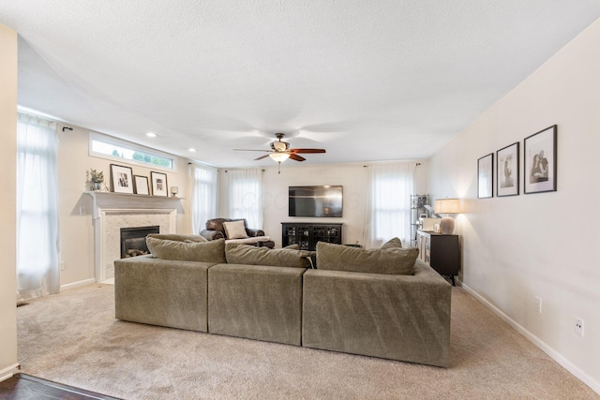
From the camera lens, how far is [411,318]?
6.61 feet

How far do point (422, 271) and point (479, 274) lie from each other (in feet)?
5.86

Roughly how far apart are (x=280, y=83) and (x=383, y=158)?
430 centimetres

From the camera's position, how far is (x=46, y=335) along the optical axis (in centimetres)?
246

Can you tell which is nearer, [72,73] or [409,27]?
[409,27]

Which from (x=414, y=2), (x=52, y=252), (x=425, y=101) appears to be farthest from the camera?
(x=52, y=252)

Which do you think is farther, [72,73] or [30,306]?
[30,306]

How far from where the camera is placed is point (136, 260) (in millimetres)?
2770

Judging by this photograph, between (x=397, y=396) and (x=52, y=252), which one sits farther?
(x=52, y=252)

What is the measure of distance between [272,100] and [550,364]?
3.40m

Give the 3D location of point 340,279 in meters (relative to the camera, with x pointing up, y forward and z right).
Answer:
(-0.65, 2.17, 0.33)

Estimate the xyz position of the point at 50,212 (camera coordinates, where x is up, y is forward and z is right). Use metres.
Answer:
(-0.17, 3.62, -3.41)

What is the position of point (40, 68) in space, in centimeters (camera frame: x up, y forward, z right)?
(117, 236, -230)

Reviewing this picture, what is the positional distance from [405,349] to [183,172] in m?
5.82

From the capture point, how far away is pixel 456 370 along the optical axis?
1965 mm

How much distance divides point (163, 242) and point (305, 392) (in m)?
2.04

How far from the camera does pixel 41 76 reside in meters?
2.49

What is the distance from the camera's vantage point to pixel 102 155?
4.41 meters

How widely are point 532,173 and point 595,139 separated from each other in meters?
0.65

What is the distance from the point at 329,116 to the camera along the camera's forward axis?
11.4 feet

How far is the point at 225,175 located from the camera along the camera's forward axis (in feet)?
25.2

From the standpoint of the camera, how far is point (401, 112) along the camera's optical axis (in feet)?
10.9

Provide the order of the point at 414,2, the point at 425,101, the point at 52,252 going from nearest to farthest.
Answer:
the point at 414,2 → the point at 425,101 → the point at 52,252
